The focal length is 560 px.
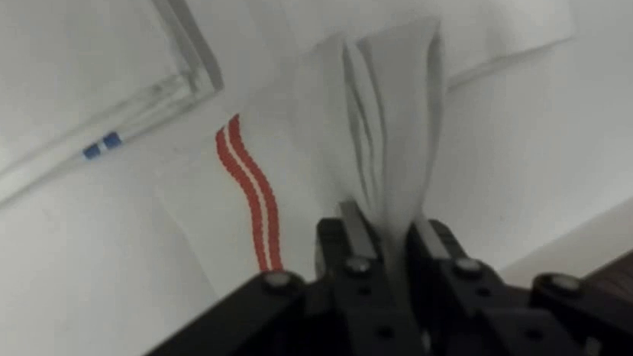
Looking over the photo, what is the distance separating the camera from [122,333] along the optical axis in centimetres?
37.1

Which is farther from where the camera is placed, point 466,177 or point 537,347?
point 466,177

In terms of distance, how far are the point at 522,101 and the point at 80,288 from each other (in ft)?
1.007

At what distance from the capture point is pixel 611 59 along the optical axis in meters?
0.377

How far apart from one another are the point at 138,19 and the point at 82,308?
0.188 metres

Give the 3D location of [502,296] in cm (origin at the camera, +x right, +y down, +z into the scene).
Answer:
(4.0, 2.5, 12.3)

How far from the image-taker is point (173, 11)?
0.305m

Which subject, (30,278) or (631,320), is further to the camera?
(30,278)

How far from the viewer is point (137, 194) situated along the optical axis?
1.108 ft

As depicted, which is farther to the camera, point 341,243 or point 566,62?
point 566,62

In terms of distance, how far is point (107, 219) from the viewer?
1.111 feet

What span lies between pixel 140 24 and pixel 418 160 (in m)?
0.199

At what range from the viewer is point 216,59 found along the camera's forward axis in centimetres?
32.1

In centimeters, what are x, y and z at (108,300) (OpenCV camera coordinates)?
(-13.6, 8.0, 35.7)

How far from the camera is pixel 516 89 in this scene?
364mm

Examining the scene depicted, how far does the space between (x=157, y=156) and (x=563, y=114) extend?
263 millimetres

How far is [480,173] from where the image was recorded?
0.378 m
